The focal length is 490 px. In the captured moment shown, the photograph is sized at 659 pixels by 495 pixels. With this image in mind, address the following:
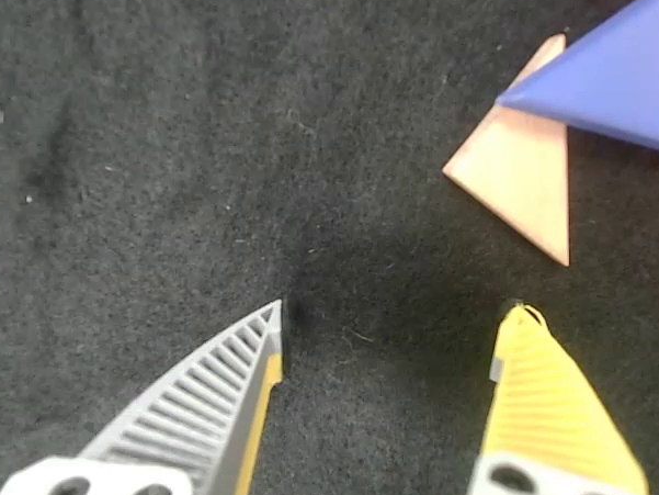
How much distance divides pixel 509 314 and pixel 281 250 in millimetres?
58

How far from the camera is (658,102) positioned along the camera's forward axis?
0.102 m

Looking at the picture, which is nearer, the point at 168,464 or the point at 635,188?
the point at 168,464

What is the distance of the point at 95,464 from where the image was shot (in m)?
0.072

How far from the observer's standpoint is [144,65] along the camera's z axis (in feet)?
0.367

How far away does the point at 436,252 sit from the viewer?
0.407 feet

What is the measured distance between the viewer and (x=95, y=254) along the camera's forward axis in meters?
0.126

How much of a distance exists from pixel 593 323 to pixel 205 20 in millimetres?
119

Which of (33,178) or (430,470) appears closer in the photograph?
(33,178)

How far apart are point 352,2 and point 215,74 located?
34mm

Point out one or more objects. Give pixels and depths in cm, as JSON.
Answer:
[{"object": "pale wooden triangle", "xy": [527, 187], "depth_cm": 11.2}]

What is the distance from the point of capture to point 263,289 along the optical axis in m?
0.128

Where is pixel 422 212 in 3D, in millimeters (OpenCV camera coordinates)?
(23, -9, 121)

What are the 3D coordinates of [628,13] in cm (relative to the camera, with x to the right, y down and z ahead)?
(5.9, -4.6, 9.9)

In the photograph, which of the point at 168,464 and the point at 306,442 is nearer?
the point at 168,464

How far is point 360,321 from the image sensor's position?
130 millimetres

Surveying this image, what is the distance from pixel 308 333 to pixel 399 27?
77 millimetres

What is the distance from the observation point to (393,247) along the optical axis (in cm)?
12.4
